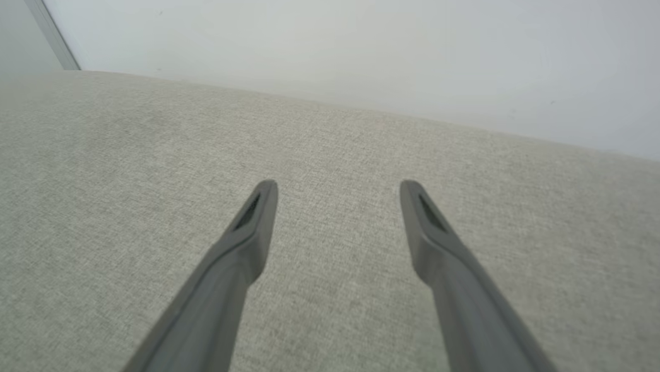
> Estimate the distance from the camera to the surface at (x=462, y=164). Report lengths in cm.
22.2 cm
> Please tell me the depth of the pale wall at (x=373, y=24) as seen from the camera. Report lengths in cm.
39.5 cm
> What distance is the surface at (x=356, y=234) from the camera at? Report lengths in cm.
17.3 cm
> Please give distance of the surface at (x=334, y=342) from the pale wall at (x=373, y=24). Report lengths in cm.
38.8 cm
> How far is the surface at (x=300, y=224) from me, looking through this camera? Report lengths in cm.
17.9 cm
